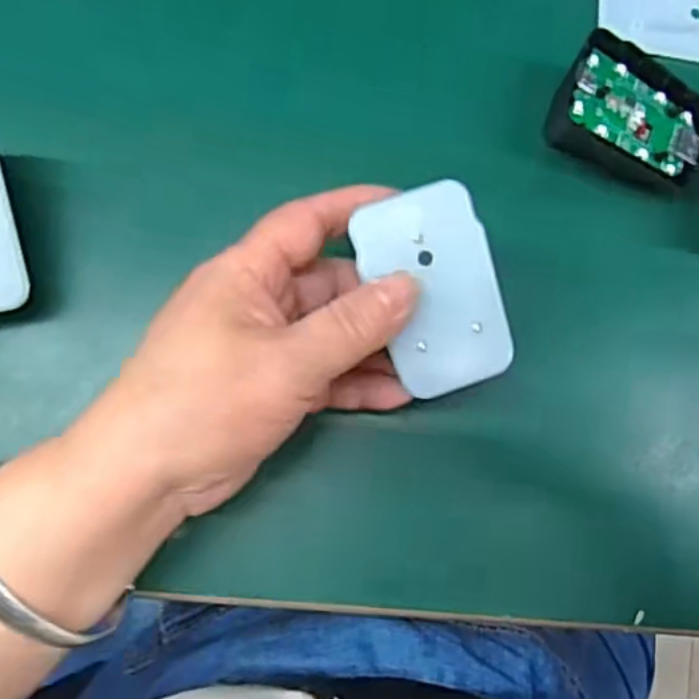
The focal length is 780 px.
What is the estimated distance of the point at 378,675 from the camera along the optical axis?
1.072 feet

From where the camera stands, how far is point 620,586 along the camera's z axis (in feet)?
1.070

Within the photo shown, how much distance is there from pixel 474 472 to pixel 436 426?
27mm

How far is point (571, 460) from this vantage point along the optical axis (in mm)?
335

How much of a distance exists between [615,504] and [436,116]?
0.640ft

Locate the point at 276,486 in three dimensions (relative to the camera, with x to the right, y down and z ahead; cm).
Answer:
(-2.9, 5.9, 33.8)

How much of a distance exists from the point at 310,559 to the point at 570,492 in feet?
0.385

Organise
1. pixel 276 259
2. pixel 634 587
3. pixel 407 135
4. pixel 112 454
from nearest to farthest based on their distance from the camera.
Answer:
pixel 112 454 → pixel 276 259 → pixel 634 587 → pixel 407 135

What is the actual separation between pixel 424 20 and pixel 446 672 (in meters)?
0.292

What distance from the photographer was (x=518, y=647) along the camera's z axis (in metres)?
0.343

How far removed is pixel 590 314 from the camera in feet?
1.101

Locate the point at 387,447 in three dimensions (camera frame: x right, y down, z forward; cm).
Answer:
(1.8, 4.4, 34.6)

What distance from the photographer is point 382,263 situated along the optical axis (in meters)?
0.272

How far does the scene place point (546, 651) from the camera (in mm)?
350

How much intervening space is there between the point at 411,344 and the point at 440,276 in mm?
26

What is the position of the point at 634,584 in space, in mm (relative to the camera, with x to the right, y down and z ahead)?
(126, 105, 326)

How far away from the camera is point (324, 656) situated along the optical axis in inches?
12.94

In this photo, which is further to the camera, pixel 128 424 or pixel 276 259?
pixel 276 259

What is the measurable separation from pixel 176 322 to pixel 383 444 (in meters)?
0.128

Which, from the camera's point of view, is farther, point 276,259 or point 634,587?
point 634,587

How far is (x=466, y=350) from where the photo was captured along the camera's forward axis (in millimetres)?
277

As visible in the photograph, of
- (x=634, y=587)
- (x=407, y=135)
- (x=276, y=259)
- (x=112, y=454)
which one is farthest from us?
(x=407, y=135)

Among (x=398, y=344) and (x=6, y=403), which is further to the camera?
(x=6, y=403)
